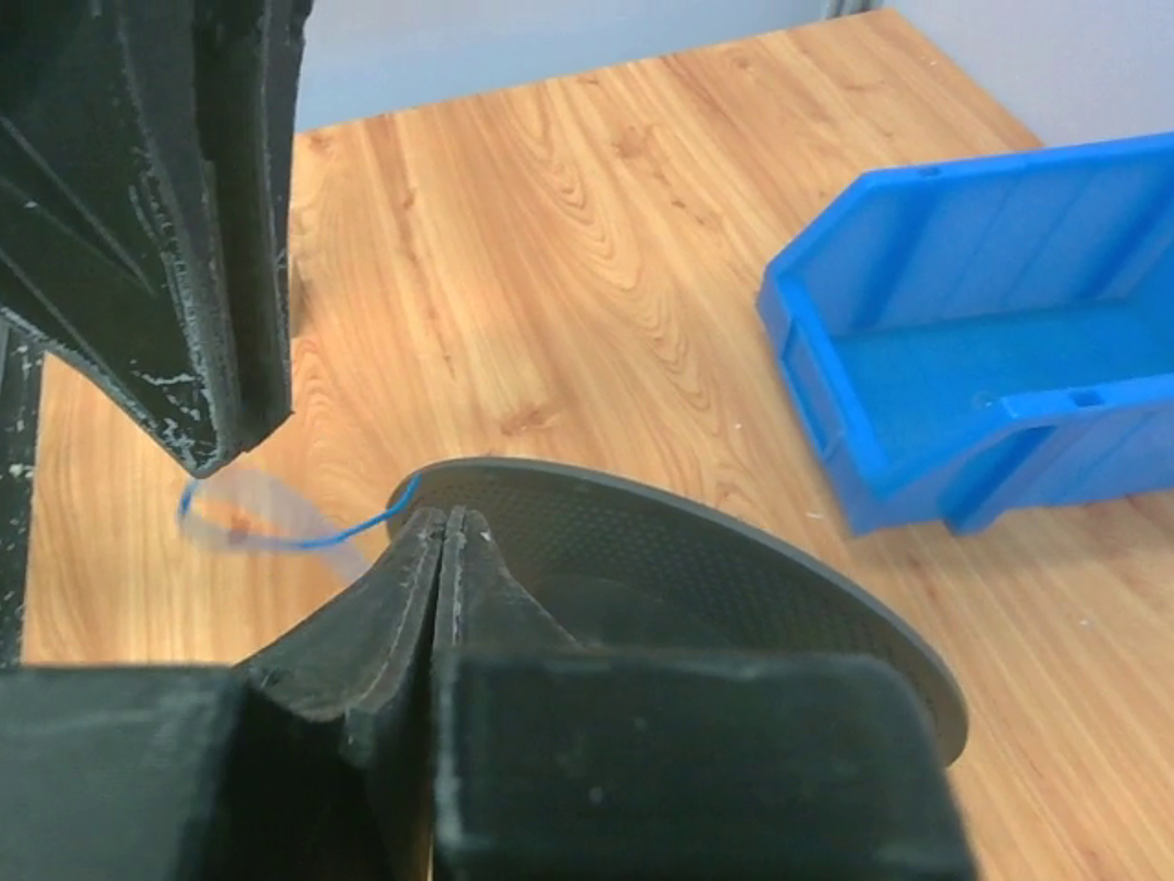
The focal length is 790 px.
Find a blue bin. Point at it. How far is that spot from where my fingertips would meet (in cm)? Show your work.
Where the fingertips would meet: at (441, 531), depth ≈ 14.9 cm
Blue bin: at (1007, 303), depth ≈ 46.0 cm
Forward = object depth − fingertip depth = 46.0 − 14.9 = 31.1 cm
Right of the fingertips ≈ 32.2 cm
Down from the fingertips ≈ -9.6 cm
Straight-line distance = √(forward² + right² + down²) = √(31.1² + 32.2² + (-9.6)²) = 45.8 cm
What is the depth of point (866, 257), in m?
0.417
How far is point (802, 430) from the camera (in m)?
0.436
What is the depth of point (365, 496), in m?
0.432
